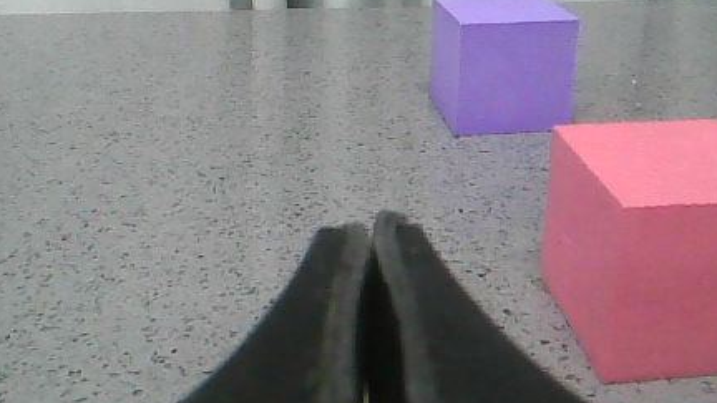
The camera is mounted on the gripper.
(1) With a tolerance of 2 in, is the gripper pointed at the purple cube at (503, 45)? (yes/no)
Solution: no
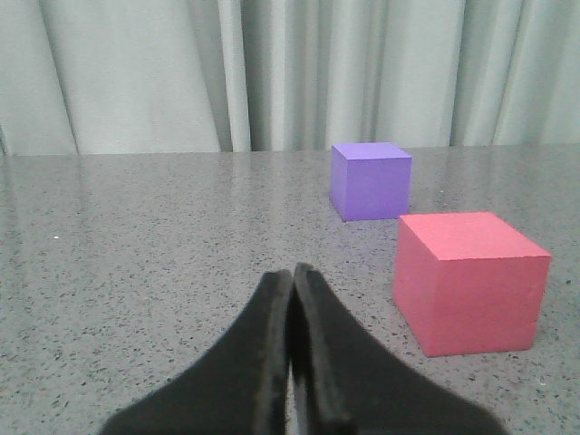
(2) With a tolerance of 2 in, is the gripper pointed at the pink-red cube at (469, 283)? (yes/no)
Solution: no
